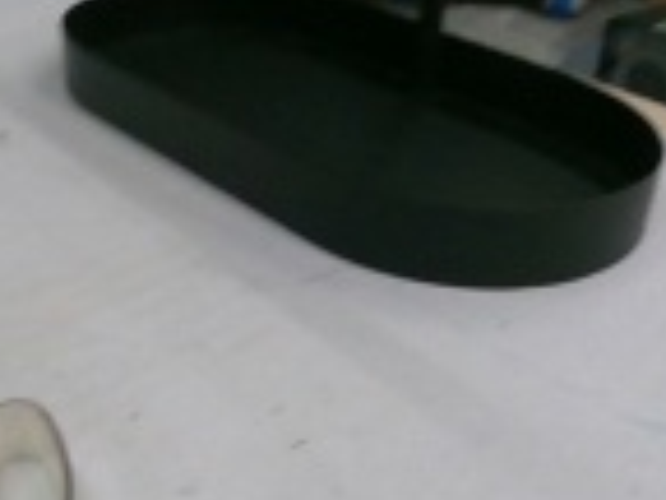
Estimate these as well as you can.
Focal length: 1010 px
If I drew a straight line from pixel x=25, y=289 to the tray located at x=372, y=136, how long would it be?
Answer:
About 17.8 cm.
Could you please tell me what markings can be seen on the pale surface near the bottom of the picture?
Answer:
It has a few small dark specks.
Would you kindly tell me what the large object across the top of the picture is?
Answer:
A dark tray with rounded ends
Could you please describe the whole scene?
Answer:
A dark, shallow tray with rounded ends sits on a pale, whitish surface. Part of a light-coloured rounded object shows at the lower left edge, and some blurry items are in the background at the upper right. The picture is slightly out of focus.
